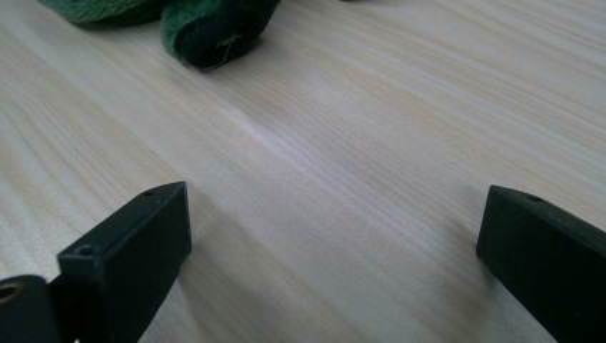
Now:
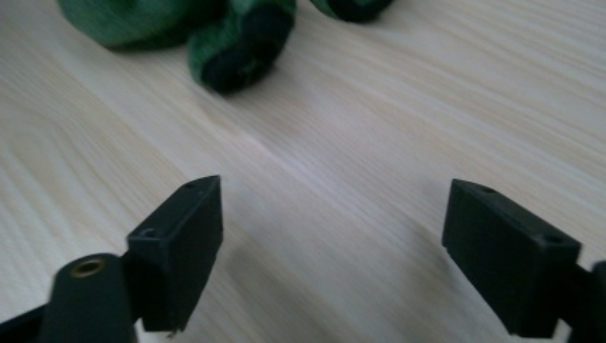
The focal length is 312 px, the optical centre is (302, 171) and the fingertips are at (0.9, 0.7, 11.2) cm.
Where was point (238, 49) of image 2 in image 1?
[217, 17]
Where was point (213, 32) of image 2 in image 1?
[191, 1]
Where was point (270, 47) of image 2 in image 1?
[253, 18]
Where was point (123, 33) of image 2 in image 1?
[95, 7]
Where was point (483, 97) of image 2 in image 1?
[477, 71]
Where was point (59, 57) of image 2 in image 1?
[21, 35]
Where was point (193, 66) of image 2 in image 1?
[167, 35]
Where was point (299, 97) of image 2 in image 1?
[283, 73]
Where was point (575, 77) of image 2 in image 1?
[570, 50]
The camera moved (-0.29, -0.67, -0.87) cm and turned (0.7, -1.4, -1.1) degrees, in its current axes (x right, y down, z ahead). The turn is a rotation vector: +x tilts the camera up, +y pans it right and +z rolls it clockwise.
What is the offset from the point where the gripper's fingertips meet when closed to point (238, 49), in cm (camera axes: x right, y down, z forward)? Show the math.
Same point in image 1: (217, 17)
Lens distortion: small
With the camera's turn undone = (217, 17) rotated by (-0.7, 1.4, 1.1) degrees = (229, 21)
Shift in y = 21 − 49 = -28 px
Pixels from centre = 21 − 171 = -150 px
Depth = (focal length × move down − pixels from centre × move ahead) ÷ shift = (312 × (-0.67) − (-150) × (-0.87)) ÷ (-28) = (-209.04 − 130.5) ÷ (-28) = -339.54 ÷ (-28) = 12.1 cm
Right of the camera = (x − centre x) × depth ÷ focal length = (238 − 302) × 12.1 ÷ 312 = -2.5 cm
Down from the camera = (y − centre y) × depth ÷ focal length = (49 − 171) × 12.1 ÷ 312 = -4.7 cm
Offset = (right, down, depth) − fingertips = (-2.5, -4.7, 12.1) − (0.9, 0.7, 11.2) = (-3.4, -5.4, 0.9) cm
If I closed now, would that point be between the fingertips? no
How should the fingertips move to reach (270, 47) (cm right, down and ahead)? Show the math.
Same point in image 1: (253, 18)
Lens distortion: small
With the camera's turn undone = (253, 18) rotated by (-0.7, 1.4, 1.1) degrees = (264, 22)
Shift in y = 22 − 47 = -25 px
Pixels from centre = 22 − 171 = -149 px
Depth = (focal length × move down − pixels from centre × move ahead) ÷ shift = (312 × (-0.67) − (-149) × (-0.87)) ÷ (-25) = (-209.04 − 129.63) ÷ (-25) = -338.67 ÷ (-25) = 13.5 cm
Right of the camera = (x − centre x) × depth ÷ focal length = (270 − 302) × 13.5 ÷ 312 = -1.4 cm
Down from the camera = (y − centre y) × depth ÷ focal length = (47 − 171) × 13.5 ÷ 312 = -5.4 cm
Offset = (right, down, depth) − fingertips = (-1.4, -5.4, 13.5) − (0.9, 0.7, 11.2) = (-2.3, -6.1, 2.3) cm
If I closed now, would that point be between the fingertips? no
